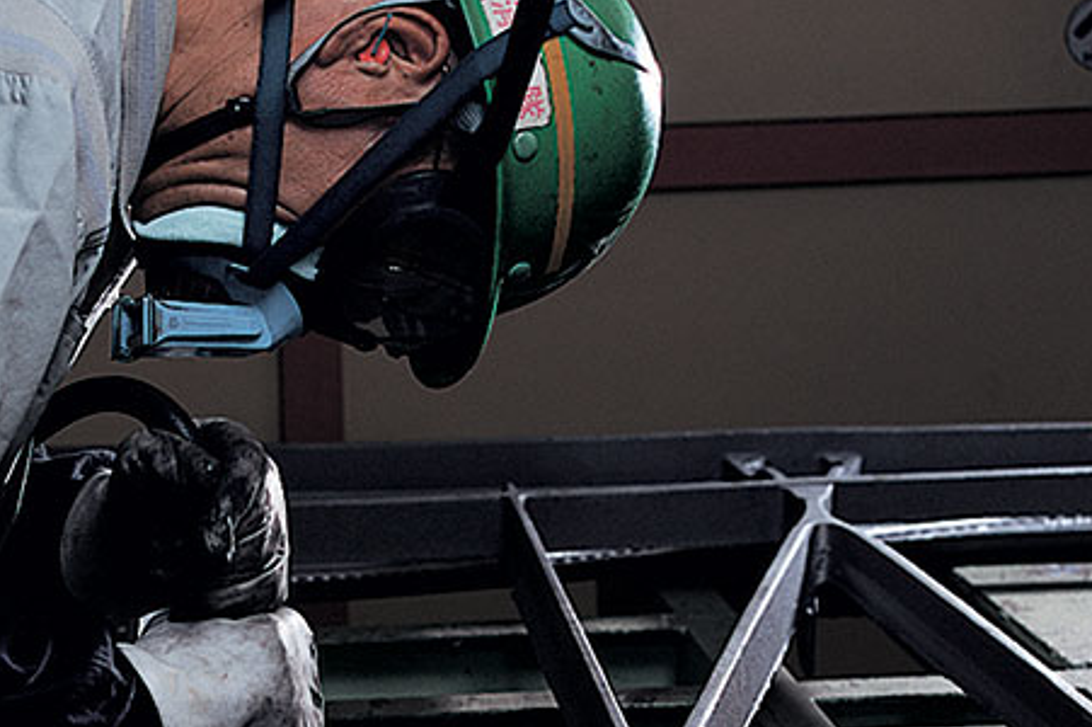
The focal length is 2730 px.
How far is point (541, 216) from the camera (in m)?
1.522
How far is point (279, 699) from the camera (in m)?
1.526
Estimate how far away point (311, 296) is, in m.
1.483
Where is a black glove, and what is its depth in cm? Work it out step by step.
Position in the image: (180, 527)
Opposite edges: (61, 561), (284, 500)
Size in the image = sqrt((284 - 61)^2 + (561 - 500)^2) = 231 px
Actual size: about 13.7 cm
Distance = focal length * actual size / size in the image = 2730 * 13.7 / 231 = 161.9 cm
